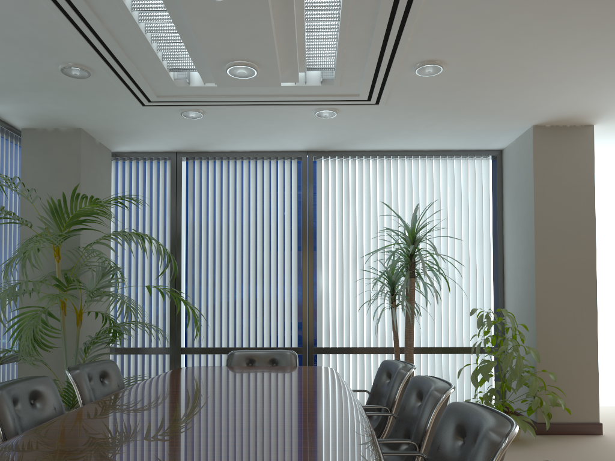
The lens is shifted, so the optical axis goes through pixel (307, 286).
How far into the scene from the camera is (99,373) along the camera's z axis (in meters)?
3.87

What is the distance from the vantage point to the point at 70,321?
17.2 ft

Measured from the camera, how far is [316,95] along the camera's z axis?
176 inches

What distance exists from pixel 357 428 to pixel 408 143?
4.29 meters

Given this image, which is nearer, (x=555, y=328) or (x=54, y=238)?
(x=54, y=238)

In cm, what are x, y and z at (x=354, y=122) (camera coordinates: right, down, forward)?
(45, -160, 514)

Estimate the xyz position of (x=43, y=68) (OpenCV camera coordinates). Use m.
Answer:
(-1.96, -1.63, 3.94)

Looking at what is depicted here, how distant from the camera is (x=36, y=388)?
307 centimetres

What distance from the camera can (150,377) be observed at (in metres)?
6.21

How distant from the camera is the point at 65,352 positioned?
431 centimetres

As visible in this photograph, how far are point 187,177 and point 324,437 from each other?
189 inches

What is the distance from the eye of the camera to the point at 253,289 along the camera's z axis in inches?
243

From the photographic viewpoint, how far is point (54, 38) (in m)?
3.50

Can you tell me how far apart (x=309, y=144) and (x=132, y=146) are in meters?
1.97

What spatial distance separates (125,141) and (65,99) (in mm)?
1172

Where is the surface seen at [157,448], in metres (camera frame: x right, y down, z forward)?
(-0.56, 0.60, 1.96)

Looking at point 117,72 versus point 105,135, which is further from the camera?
point 105,135

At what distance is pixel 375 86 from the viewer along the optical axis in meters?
4.26

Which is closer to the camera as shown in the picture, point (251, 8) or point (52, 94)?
point (251, 8)

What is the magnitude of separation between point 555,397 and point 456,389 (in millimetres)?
1417

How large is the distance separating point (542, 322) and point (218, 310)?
3.48 meters

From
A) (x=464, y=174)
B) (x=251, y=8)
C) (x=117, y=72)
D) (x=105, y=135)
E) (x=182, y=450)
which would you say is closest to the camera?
(x=182, y=450)

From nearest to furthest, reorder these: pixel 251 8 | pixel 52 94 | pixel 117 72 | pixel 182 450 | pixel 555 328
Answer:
pixel 182 450, pixel 251 8, pixel 117 72, pixel 52 94, pixel 555 328
